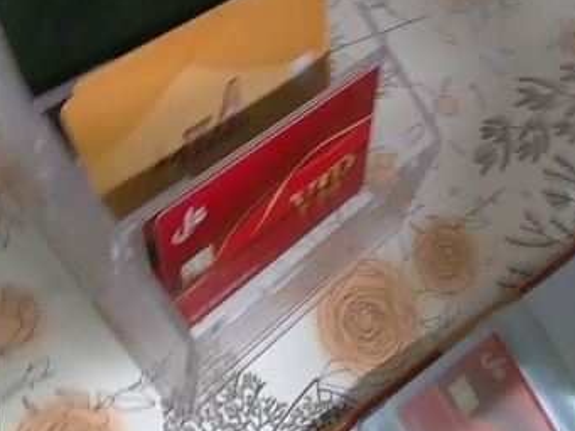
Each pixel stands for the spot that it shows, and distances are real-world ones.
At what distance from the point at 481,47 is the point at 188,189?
184mm

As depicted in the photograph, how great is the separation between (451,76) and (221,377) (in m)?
0.160

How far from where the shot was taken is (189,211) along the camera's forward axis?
160 mm

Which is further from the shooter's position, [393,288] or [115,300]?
[393,288]

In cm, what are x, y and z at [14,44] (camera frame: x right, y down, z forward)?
(-6.2, -3.9, 14.4)

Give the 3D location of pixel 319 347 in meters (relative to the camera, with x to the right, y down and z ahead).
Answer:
(0.010, 0.043, 0.217)

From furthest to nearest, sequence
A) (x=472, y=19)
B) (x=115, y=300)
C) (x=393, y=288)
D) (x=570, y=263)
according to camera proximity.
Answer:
(x=472, y=19) > (x=570, y=263) > (x=393, y=288) > (x=115, y=300)

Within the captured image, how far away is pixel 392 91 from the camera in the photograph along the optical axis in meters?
0.261

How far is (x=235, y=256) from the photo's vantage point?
189mm

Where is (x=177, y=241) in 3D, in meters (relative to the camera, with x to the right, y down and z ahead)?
(-0.027, 0.006, 0.163)

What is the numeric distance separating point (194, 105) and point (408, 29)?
0.136 metres

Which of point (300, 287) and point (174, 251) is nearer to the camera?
point (174, 251)

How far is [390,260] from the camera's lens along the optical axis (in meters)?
0.238

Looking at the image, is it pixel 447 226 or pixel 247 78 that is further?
pixel 447 226

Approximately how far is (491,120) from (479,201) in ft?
0.127

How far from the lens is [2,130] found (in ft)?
0.566

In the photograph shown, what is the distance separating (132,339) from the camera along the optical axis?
186 millimetres

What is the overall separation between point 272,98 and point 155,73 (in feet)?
0.139

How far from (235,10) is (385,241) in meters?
0.103

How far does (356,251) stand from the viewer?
0.744 ft

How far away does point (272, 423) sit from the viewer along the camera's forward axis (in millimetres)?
203

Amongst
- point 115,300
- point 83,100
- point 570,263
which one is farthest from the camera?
point 570,263

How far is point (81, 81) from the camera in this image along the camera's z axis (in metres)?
0.148
